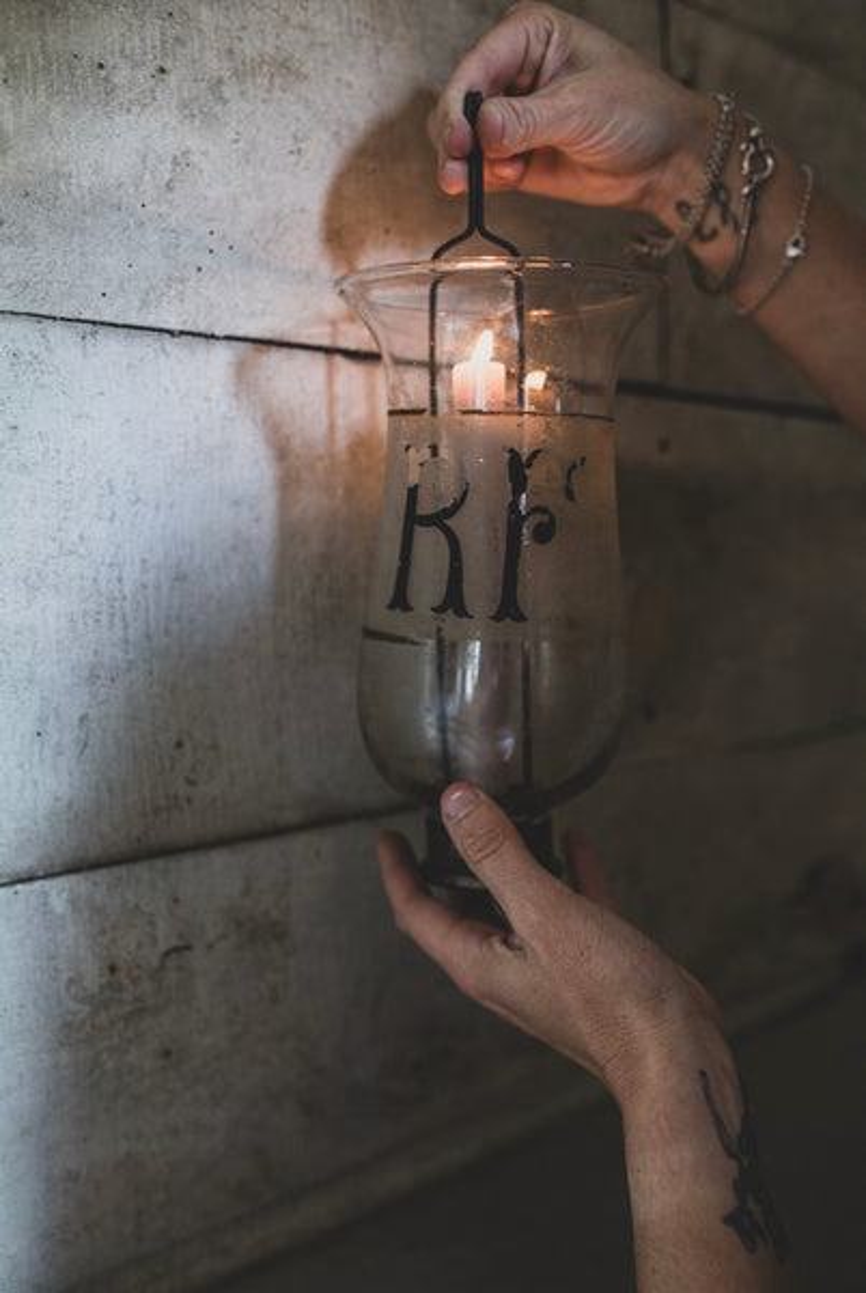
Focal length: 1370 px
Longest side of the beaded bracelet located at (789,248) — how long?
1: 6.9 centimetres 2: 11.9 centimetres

1: 6.9 centimetres

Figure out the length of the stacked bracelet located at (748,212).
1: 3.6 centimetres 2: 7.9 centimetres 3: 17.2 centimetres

2: 7.9 centimetres

